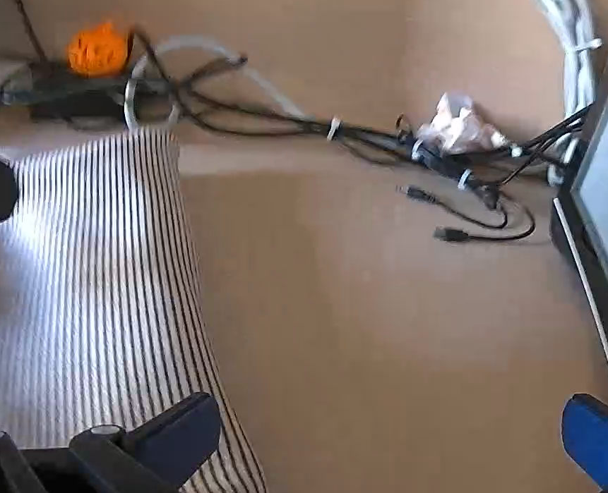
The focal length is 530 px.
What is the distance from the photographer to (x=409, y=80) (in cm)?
44.0

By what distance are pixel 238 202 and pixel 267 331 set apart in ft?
0.404

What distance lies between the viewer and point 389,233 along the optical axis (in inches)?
14.07

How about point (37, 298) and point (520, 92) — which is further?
point (520, 92)

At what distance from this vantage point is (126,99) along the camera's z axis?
392 mm

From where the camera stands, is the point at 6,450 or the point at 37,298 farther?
the point at 37,298

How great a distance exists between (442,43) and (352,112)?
0.337ft

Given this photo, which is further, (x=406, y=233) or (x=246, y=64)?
(x=246, y=64)

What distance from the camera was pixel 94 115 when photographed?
45.0 centimetres

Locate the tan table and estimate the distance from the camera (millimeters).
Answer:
(370, 305), 298 millimeters

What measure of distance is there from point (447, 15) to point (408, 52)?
0.048 meters

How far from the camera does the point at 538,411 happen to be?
243 millimetres

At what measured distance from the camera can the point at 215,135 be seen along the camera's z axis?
445mm

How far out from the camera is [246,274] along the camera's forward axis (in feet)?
1.008

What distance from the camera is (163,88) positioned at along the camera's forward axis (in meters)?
0.395

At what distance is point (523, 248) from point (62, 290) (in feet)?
1.007

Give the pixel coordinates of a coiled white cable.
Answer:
(568, 22)

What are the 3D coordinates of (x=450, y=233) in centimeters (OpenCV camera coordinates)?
(10.2, -1.0, 35.7)

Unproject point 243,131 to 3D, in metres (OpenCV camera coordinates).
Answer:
(-0.052, -0.097, 0.436)
